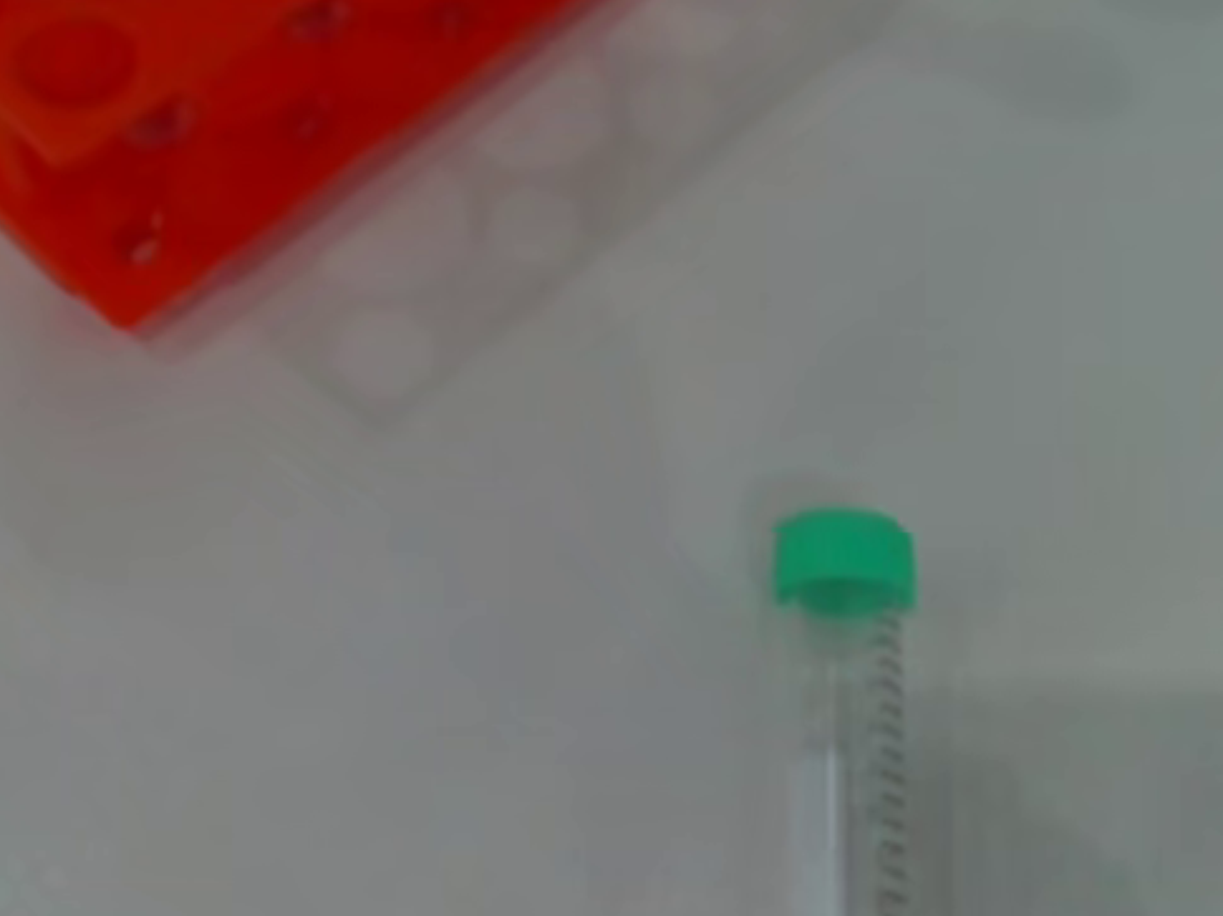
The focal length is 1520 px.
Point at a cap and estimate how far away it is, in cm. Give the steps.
Location: (843, 558)
Edges: (772, 563), (916, 563)
Size in pixels = 916 - 772 = 144 px
True size ≈ 2.4 cm
Depth = focal length * true size / size in pixels = 1520 * 2.4 / 144 = 25.3 cm
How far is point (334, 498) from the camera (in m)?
0.265
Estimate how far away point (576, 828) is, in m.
0.243
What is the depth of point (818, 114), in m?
0.316
